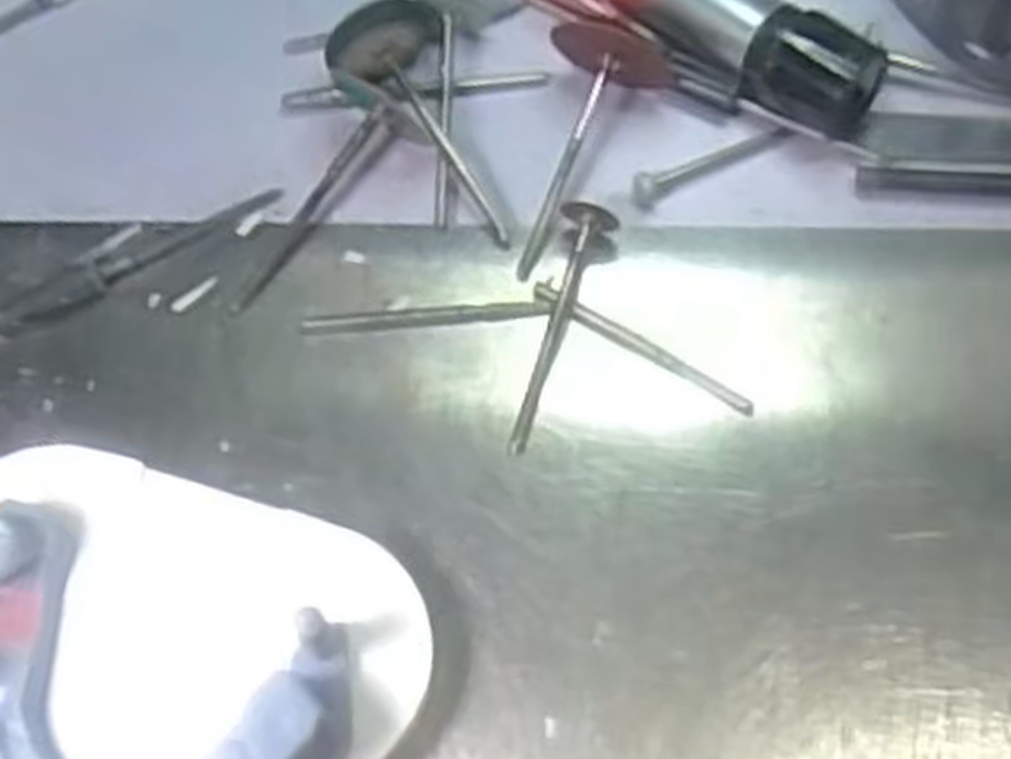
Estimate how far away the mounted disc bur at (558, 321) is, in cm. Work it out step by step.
Opposite edges: (581, 200), (523, 452)
Physical size ≈ 4.5 cm
Apparent size = sqrt((581 - 523)^2 + (452 - 200)^2) = 259 px
Focal length ≈ 1260 px
Depth = focal length * physical size / apparent size = 1260 * 4.5 / 259 = 21.9 cm
